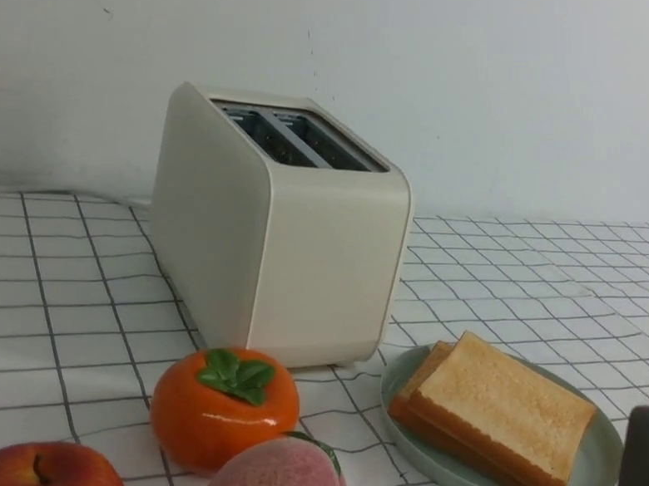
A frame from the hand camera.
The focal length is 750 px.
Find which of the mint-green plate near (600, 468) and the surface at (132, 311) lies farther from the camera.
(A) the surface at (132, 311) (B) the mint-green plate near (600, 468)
A
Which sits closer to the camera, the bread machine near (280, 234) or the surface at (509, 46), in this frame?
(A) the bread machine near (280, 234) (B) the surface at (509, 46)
A
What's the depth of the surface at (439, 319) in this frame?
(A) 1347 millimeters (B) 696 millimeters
B
